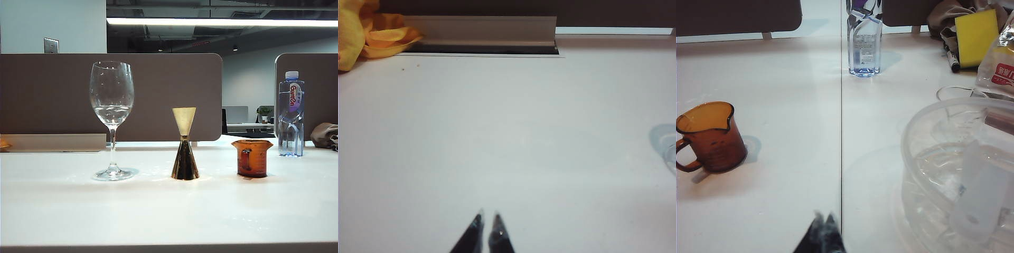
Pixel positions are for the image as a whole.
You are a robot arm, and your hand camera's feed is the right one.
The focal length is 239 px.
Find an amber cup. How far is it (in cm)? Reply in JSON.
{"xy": [709, 138], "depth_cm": 24.3}
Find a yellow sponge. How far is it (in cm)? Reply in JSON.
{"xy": [976, 29], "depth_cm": 44.2}
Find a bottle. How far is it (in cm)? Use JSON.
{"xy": [864, 37], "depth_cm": 40.8}
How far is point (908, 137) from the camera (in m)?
0.302
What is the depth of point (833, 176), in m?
0.264
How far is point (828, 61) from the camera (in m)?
0.515
